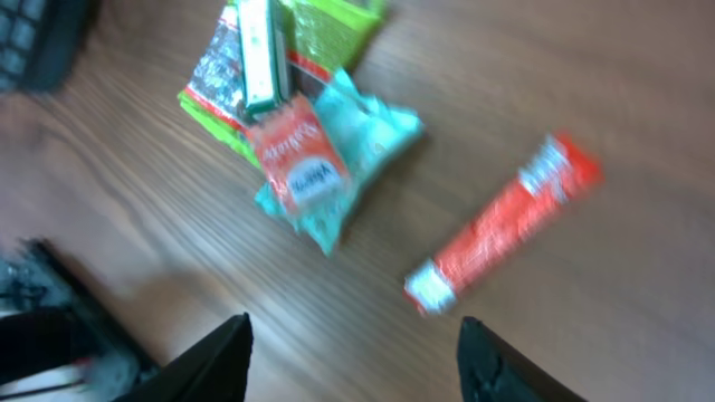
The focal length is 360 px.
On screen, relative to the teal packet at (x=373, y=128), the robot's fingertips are lower.
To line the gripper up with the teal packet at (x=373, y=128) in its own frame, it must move 9 mm up.
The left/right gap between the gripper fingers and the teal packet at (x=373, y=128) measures 13 mm right.
